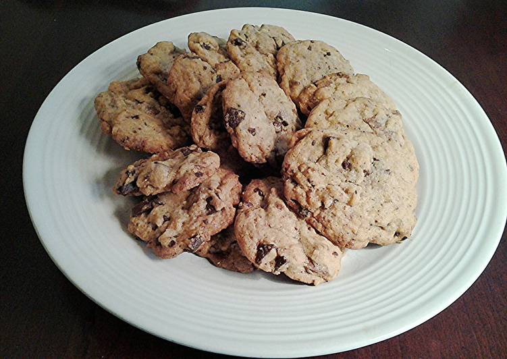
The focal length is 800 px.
A gripper closing on the cookie @ x=352, y=186 needs an opening of about 7.2 centimetres.
The span of the pile of cookies @ x=260, y=154 from edge to edge is 17.8 centimetres.
